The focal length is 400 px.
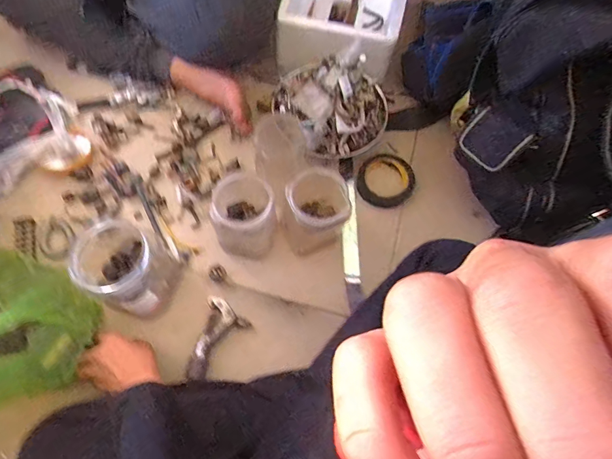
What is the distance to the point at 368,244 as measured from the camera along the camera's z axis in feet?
2.368

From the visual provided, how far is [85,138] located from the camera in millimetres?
751

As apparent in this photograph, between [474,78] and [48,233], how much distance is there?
77.9 centimetres

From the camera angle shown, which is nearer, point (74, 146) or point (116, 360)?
point (116, 360)

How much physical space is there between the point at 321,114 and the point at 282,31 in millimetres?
224

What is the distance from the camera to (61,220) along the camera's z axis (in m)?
0.690

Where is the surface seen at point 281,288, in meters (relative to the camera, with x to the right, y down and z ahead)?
(-0.044, 0.102, 0.683)

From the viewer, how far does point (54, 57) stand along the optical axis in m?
0.887

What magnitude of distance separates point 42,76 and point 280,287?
2.228 feet

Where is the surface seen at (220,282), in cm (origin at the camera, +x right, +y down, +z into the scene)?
(-14.8, 9.1, 66.9)

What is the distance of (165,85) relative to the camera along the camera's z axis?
80.9cm

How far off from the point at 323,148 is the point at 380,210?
156mm

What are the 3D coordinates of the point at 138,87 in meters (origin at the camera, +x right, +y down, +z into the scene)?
(-0.350, -0.296, 0.801)

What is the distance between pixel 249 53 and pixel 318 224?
0.438 metres

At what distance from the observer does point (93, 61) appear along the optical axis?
0.810m

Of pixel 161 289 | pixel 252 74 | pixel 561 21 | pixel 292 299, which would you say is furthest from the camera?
pixel 252 74

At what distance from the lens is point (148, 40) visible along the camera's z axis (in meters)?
0.778

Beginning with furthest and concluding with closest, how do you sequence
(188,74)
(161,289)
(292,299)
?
(188,74) > (292,299) > (161,289)

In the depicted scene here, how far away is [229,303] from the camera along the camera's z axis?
2.198 feet

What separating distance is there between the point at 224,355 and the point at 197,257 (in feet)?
0.558

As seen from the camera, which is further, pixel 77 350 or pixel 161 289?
pixel 161 289

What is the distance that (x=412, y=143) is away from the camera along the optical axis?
0.792 m

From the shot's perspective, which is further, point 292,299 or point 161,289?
point 292,299
